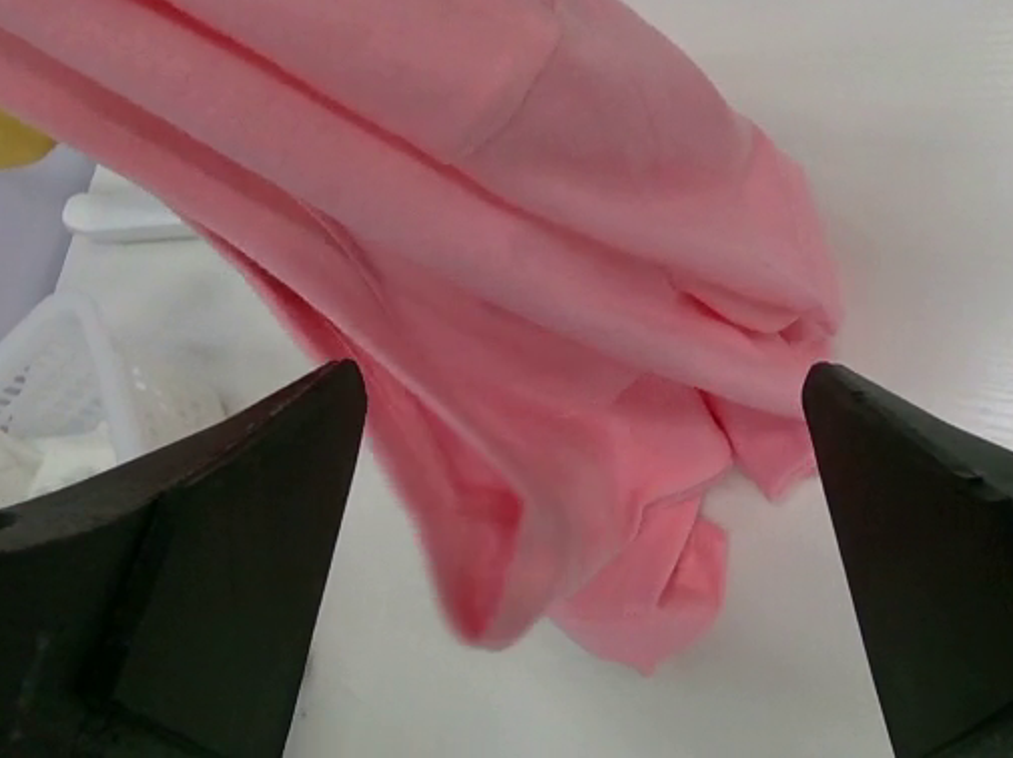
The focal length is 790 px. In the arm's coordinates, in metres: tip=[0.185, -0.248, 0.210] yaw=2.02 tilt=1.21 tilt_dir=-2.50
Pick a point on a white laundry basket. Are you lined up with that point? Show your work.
White laundry basket: at (57, 377)
Where the gripper would land if lowered straight down: (813, 463)
Gap right in the image ≈ -0.401 m
Gap up in the image ≈ 0.050 m
Image right, in the arm's axes = (cos(yaw), sin(yaw)) = (cos(2.02), sin(2.02)) = (-0.434, 0.901)
Image up, in the arm's axes = (-sin(yaw), cos(yaw)) = (-0.901, -0.434)
Move = gap right * image right + gap up * image up = -0.401 * (-0.434, 0.901) + 0.050 * (-0.901, -0.434) = (0.129, -0.383) m
Target = tip + move = (0.185, -0.248) + (0.129, -0.383) = (0.314, -0.631) m
Length of the move = sqrt(0.129^2 + (-0.383)^2) = 0.404 m
Lined up (within 0.02 m)? 0.404 >= 0.02, so no
